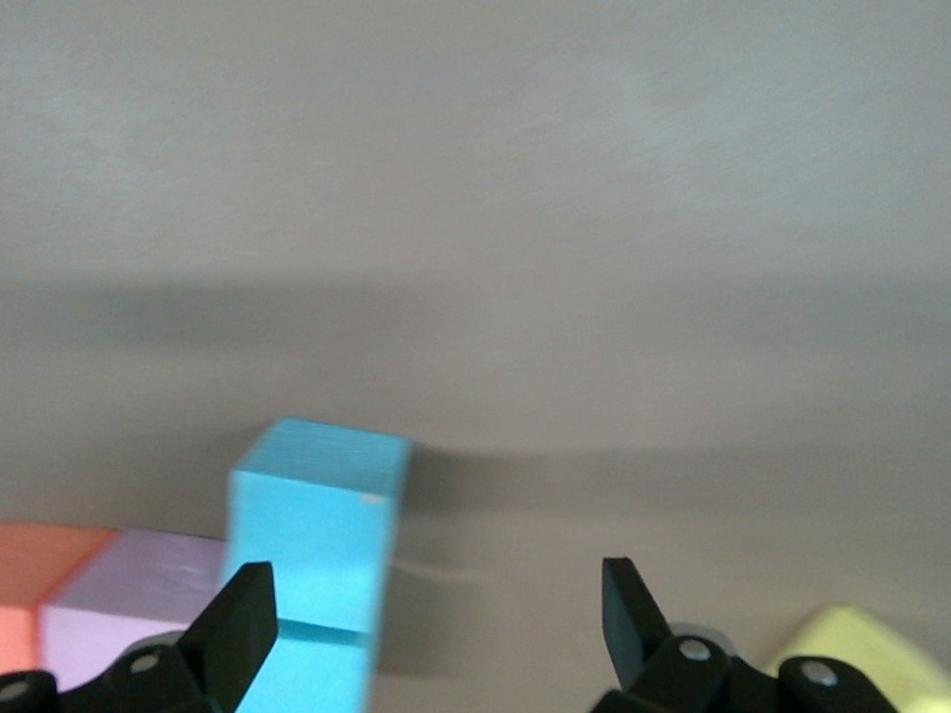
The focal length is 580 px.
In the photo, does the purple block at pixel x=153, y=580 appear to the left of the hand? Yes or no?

Yes

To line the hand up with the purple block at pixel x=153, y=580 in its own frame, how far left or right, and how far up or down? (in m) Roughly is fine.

Go 0.13 meters left and 0.05 meters down.

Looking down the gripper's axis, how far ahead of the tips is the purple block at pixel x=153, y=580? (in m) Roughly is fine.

0.08 meters along the approach axis.

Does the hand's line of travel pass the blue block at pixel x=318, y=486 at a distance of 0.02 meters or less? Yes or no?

No

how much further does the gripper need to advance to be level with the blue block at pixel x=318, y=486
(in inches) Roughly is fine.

Still 2 inches.

